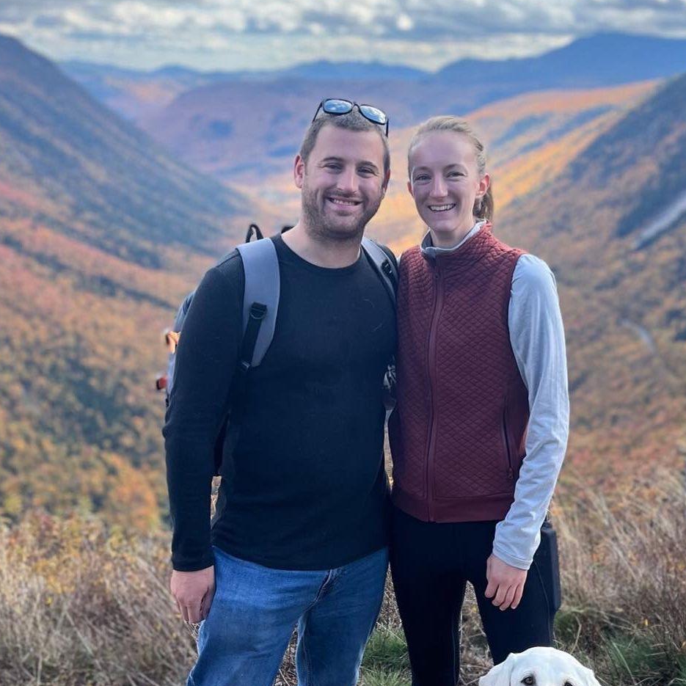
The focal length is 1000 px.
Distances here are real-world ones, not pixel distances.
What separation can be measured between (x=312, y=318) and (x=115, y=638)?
2653mm

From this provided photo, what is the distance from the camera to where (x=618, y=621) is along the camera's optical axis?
13.4 feet

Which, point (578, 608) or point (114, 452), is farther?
point (114, 452)

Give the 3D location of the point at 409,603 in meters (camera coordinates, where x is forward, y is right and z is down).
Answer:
(2.45, 0.16, 0.63)

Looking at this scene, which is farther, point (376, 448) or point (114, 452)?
point (114, 452)

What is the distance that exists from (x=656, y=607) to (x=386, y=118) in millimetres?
2449

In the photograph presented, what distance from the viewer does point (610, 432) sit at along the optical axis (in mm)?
42265

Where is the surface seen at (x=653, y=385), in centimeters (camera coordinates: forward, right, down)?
(5089, 1596, 219)

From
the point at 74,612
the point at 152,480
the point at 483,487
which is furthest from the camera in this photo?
the point at 152,480

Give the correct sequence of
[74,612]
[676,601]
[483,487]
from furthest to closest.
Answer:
[74,612] > [676,601] > [483,487]

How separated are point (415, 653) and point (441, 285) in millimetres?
906

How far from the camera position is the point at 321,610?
255 centimetres

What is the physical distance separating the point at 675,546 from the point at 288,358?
252 centimetres

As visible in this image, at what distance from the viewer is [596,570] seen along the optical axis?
14.2 feet

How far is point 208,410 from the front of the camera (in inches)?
91.4

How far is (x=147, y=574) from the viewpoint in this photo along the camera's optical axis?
4.76 metres

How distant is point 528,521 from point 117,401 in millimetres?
66399

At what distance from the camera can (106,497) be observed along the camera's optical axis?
167 feet

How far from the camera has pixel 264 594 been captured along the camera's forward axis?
7.93 ft

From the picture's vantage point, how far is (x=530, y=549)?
2257mm

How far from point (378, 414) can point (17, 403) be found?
217 ft

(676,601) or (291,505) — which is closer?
(291,505)

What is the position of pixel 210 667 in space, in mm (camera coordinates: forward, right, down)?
(2460, -317, 777)
